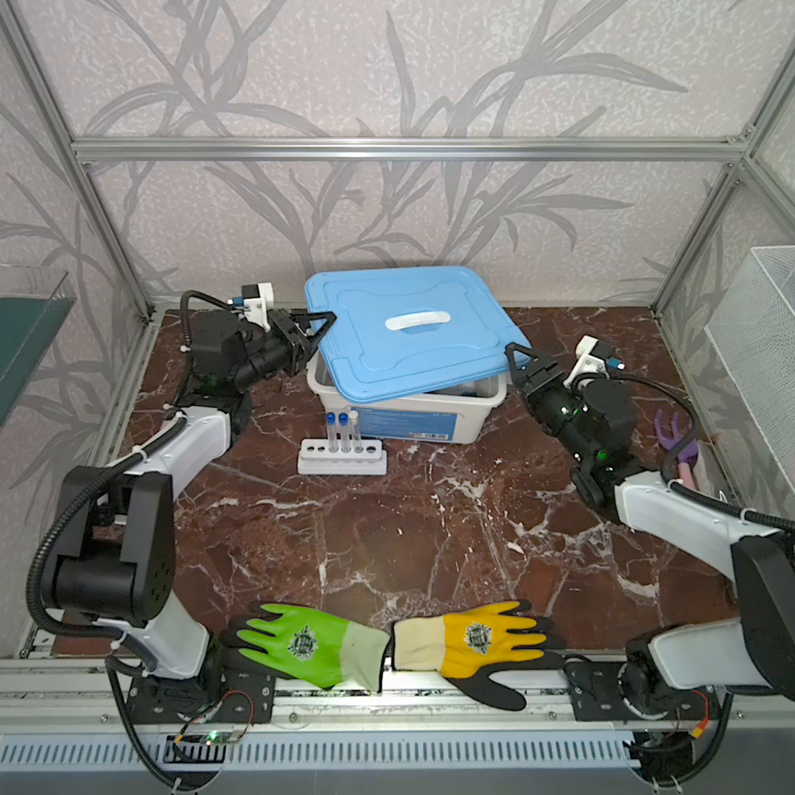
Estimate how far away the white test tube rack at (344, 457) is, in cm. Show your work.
True size ≈ 16.3 cm
Edge pixels: (298, 457), (389, 457)
Apparent size = 389 − 298 = 91 px
Focal length ≈ 540 px
Distance from the camera = focal length × true size ÷ apparent size = 540 × 16.3 ÷ 91 = 96.7 cm
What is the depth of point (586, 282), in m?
1.26
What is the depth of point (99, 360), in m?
1.12
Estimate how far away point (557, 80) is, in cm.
90.6
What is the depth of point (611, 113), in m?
0.95
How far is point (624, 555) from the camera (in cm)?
89.2
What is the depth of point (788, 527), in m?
0.47
